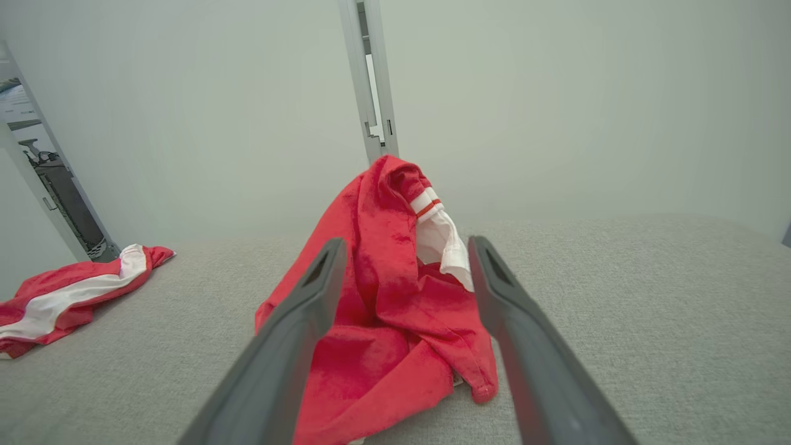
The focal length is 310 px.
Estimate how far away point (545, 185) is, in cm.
71.3
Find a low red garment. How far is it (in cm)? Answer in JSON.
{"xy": [408, 335], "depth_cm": 23.4}
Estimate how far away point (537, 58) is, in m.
0.606
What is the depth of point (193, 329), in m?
0.325
